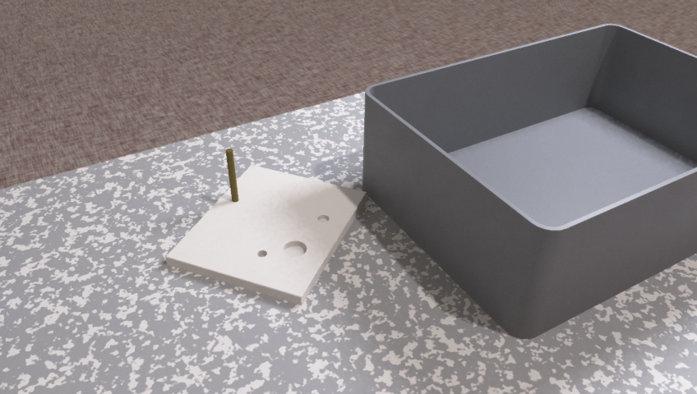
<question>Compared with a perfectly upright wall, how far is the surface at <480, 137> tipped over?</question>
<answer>1°.</answer>
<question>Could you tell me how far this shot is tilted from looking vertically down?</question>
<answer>53°.</answer>
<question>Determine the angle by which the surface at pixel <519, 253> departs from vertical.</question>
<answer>0°.</answer>
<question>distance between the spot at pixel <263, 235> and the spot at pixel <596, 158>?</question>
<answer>0.32 metres.</answer>
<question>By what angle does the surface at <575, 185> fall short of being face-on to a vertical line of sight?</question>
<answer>0°.</answer>
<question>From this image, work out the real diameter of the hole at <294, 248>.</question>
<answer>0.02 metres.</answer>
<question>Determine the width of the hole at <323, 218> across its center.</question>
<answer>0.01 metres.</answer>
